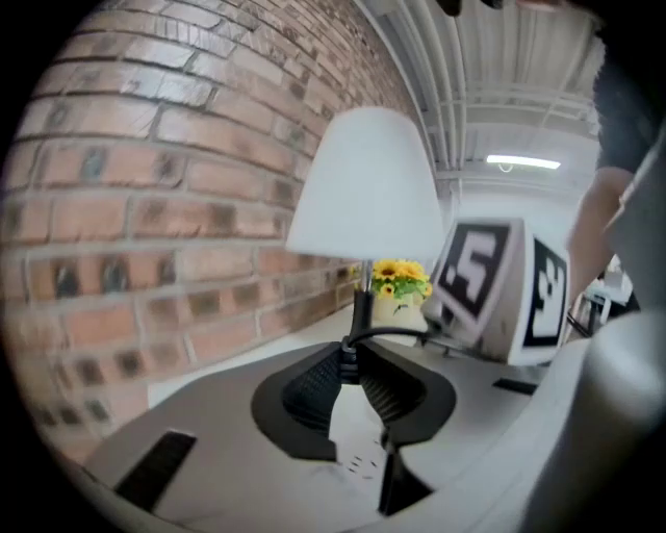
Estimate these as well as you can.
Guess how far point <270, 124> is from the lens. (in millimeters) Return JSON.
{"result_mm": 231}
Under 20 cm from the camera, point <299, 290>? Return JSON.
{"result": false}
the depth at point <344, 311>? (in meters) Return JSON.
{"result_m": 0.413}
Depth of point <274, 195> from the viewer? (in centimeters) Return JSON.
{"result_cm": 26.8}
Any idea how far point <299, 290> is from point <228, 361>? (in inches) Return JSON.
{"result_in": 7.6}
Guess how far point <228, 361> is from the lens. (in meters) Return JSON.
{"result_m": 0.197}
